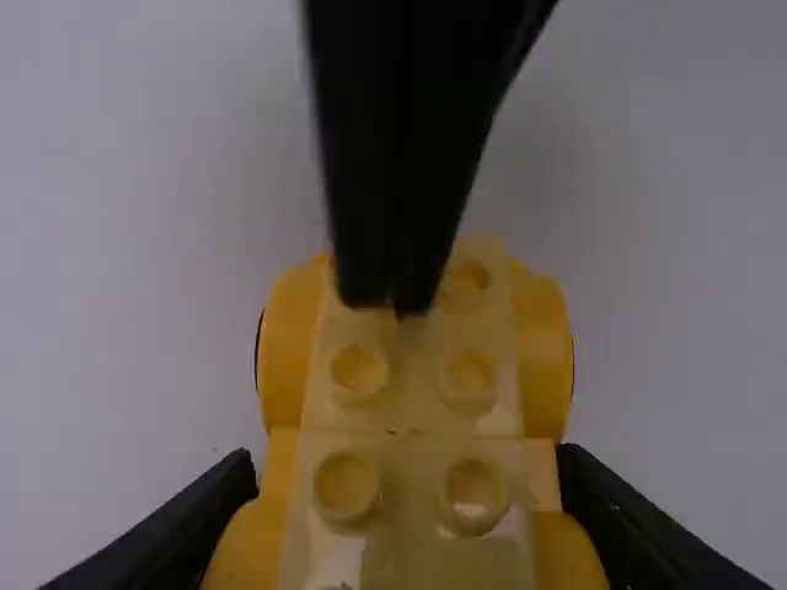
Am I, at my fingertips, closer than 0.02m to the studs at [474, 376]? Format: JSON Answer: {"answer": false}
